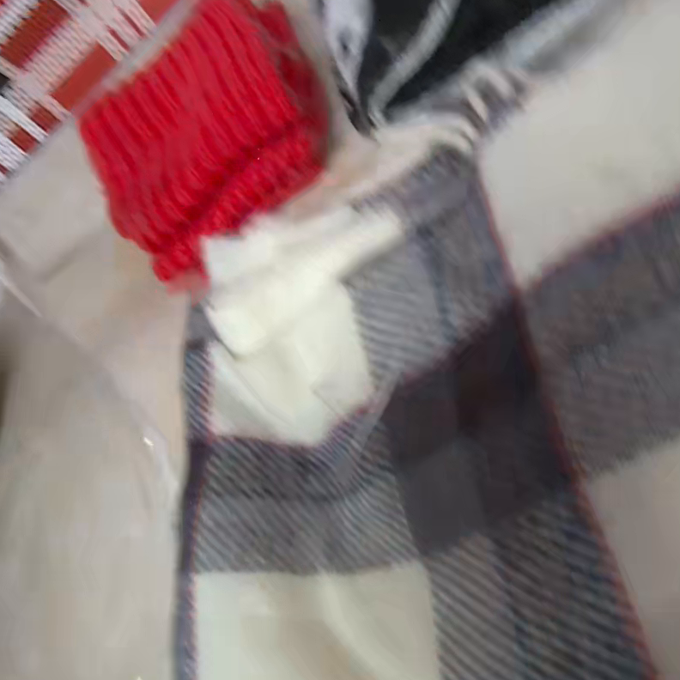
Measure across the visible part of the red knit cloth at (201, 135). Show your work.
Real span ≈ 12.8 cm
Edges: (109, 213), (301, 51)
Span in pixels = √((301 - 109)² + (213 - 51)²) = 251 px
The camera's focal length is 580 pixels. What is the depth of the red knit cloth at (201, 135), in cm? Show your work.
Depth = focal length · real span / span in pixels = 580 · 12.8 / 251 = 29.6 cm
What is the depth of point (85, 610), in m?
0.31
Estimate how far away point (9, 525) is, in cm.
37.5
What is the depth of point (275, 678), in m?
0.18
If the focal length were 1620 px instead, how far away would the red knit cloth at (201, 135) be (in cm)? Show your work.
Depth = focal length · real span / span in pixels = 1620 · 12.8 / 251 = 82.6 cm
